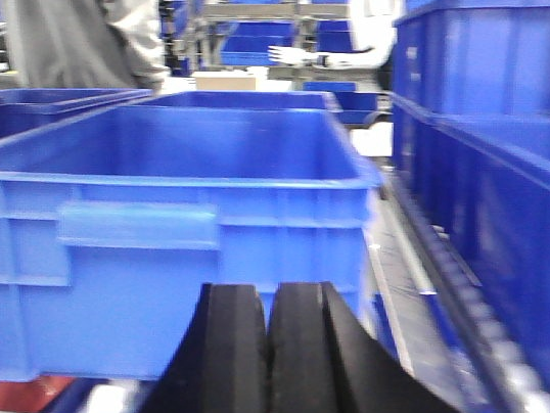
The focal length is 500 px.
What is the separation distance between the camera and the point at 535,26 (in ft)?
2.273

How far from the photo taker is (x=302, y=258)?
356 mm

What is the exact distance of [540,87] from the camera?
0.722 m

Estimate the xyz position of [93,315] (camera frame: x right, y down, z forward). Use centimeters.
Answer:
(-13.2, 7.9, 37.1)

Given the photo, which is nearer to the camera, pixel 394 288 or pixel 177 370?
pixel 177 370

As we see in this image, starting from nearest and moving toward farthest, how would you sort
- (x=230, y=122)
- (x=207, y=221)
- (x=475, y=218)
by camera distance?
(x=207, y=221)
(x=475, y=218)
(x=230, y=122)

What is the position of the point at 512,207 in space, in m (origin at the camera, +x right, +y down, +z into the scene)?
(0.216, 0.000, 0.470)

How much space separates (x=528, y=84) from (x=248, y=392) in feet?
2.506

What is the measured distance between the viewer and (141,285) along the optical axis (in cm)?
35.6

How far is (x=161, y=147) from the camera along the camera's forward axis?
74.5 centimetres

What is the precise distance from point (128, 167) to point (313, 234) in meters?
0.442

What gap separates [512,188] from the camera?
465 mm

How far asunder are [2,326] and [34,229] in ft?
0.282

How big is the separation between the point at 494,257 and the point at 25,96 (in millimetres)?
819

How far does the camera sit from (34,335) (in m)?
0.378

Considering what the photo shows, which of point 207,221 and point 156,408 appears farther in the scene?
point 207,221

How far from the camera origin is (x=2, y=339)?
1.244 ft
